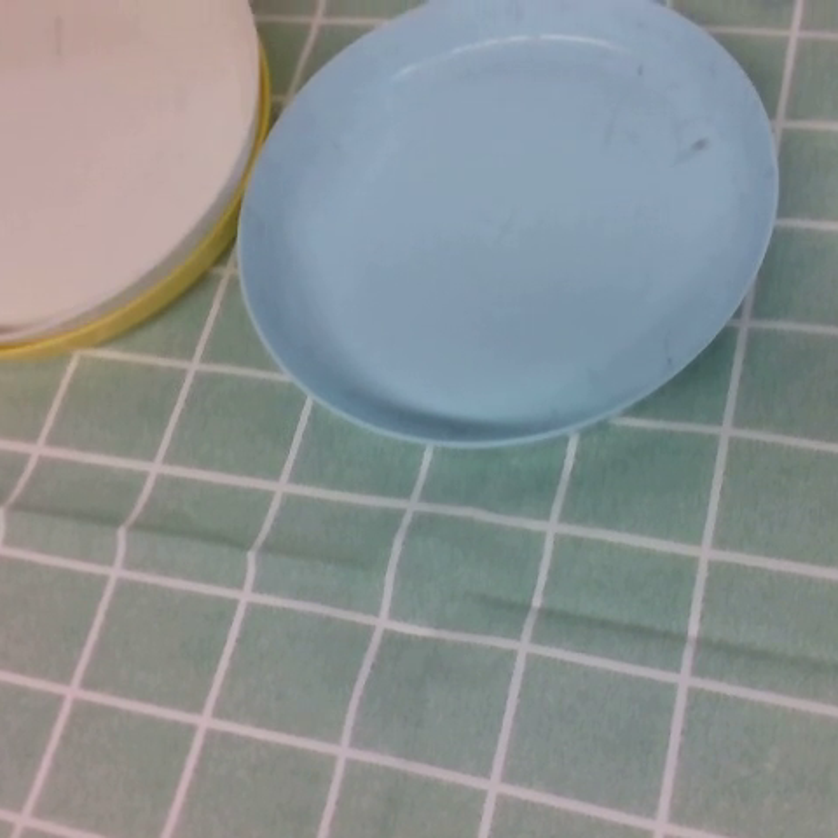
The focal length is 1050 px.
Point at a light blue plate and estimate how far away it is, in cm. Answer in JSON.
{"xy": [510, 208], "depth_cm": 39.2}
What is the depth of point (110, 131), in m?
0.441
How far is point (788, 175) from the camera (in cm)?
37.6
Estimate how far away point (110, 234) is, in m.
0.422
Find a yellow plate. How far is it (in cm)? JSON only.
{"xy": [133, 313], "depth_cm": 40.1}
